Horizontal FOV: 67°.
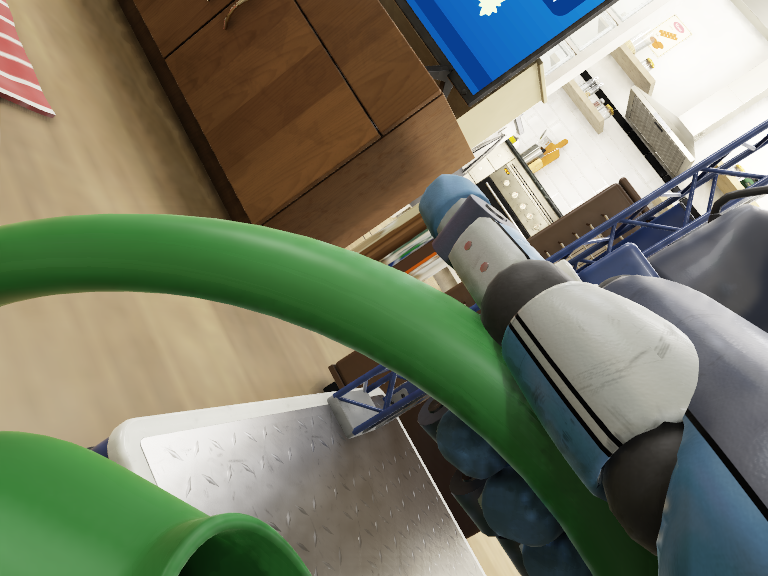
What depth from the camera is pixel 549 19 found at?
1309 mm

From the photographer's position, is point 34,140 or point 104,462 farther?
point 34,140

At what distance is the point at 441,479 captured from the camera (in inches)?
43.65

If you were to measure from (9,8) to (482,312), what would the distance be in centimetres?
123.7

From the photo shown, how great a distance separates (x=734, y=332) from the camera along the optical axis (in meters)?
0.084

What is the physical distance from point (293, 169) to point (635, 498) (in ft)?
4.017

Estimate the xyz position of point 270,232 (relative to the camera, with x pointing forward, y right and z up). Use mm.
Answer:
(117, -23, 11)

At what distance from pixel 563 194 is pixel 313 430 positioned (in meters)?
3.886

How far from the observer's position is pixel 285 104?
1.268 metres

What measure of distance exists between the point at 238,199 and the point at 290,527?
955 millimetres

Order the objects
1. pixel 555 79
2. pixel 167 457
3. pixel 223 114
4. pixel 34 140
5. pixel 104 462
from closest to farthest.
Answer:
pixel 104 462
pixel 167 457
pixel 34 140
pixel 223 114
pixel 555 79

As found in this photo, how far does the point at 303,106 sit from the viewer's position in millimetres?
1254

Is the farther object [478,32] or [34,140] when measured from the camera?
[478,32]

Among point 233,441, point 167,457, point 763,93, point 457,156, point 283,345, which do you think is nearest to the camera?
point 167,457

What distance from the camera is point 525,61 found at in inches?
51.81

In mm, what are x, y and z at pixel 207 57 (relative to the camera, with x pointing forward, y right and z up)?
(1349, -410, 536)

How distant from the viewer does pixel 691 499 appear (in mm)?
63

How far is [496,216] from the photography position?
0.125 metres

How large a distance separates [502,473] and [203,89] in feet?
4.571

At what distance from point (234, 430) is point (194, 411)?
4.9 cm

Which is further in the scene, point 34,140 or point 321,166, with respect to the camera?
point 321,166

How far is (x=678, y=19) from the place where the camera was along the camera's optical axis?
4106 millimetres

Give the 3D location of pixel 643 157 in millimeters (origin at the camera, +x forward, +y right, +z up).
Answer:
(4072, 1820, 915)
